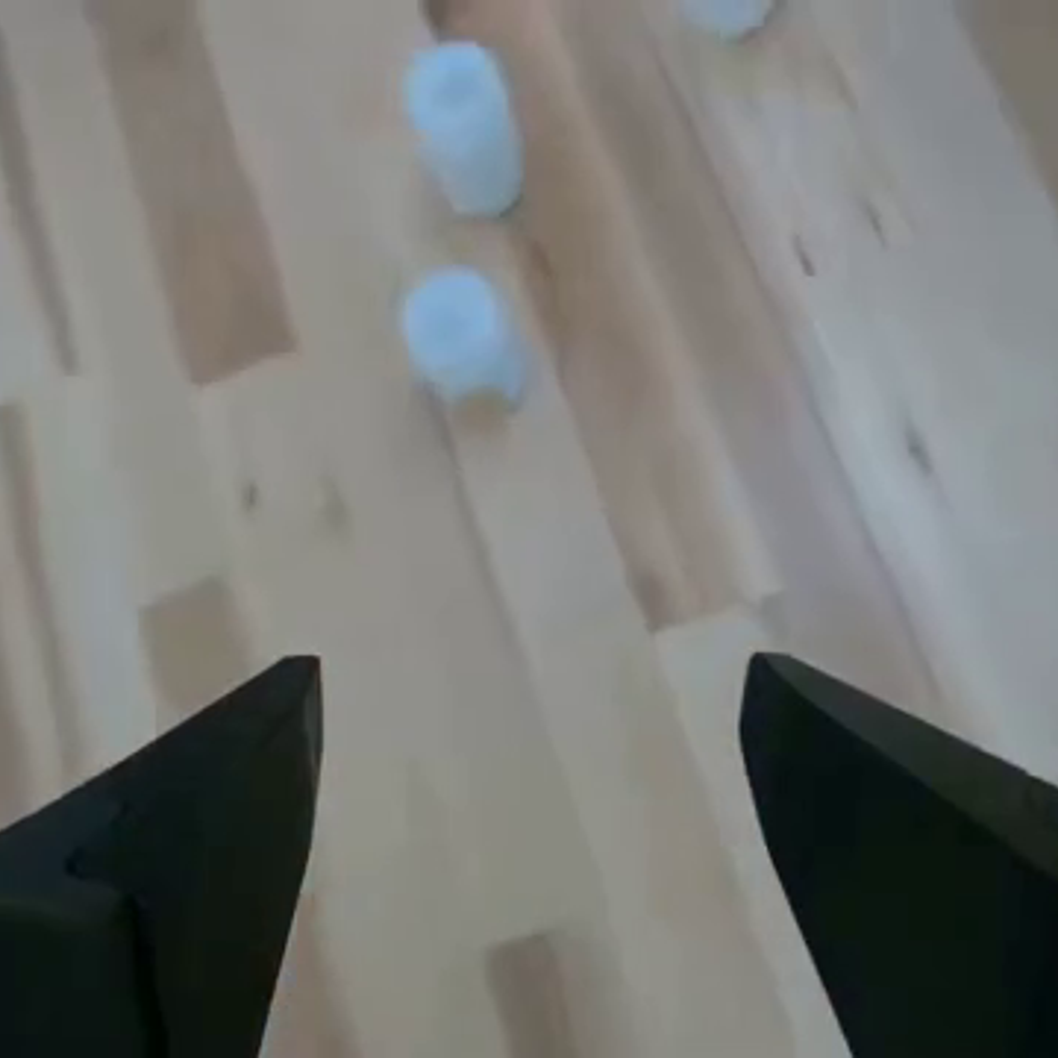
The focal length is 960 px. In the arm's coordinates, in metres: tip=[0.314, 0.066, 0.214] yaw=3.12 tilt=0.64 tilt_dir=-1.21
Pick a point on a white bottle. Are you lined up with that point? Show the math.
White bottle: at (459, 113)
Going straight down, the gripper lands at: (658, 737)
Gap right in the picture ≈ -0.049 m
Gap up in the picture ≈ 0.193 m
Picture right, in the arm's axes = (cos(yaw), sin(yaw)) = (cos(3.12), sin(3.12)) = (-1.000, 0.022)
Picture up, in the arm's axes = (-sin(yaw), cos(yaw)) = (-0.022, -1.000)
Move = gap right * picture right + gap up * picture up = -0.049 * (-1.000, 0.022) + 0.193 * (-0.022, -1.000) = (0.045, -0.194) m
Goal = tip + move = (0.314, 0.066) + (0.045, -0.194) = (0.359, -0.128) m
Length of the move = sqrt(0.045^2 + (-0.194)^2) = 0.199 m
Lined up (within 0.02 m)? 0.199 >= 0.02, so no
